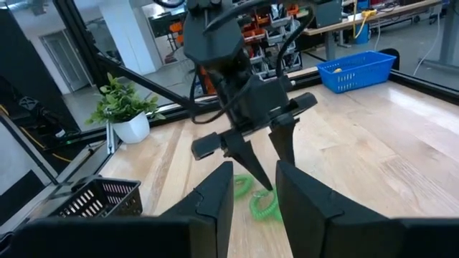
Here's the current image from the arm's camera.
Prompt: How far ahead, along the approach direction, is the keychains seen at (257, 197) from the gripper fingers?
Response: Approximately 181 mm.

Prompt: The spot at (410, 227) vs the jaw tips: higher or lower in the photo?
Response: Lower.

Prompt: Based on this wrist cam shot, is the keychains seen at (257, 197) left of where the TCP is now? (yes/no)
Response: No.

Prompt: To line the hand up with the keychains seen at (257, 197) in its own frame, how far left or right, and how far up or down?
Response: Right 27 mm; down 151 mm.

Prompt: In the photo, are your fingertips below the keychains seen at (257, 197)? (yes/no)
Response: No.

